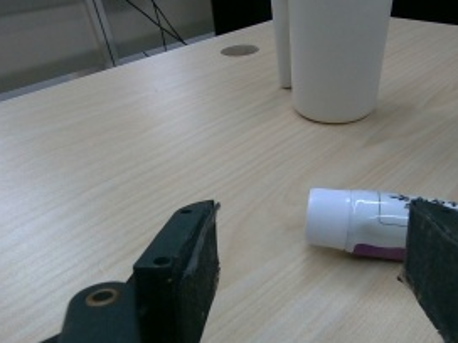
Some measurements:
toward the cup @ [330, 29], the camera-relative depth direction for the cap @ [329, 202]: farther
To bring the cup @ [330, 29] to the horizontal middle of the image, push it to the left.
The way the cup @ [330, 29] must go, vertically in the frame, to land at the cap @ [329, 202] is down.
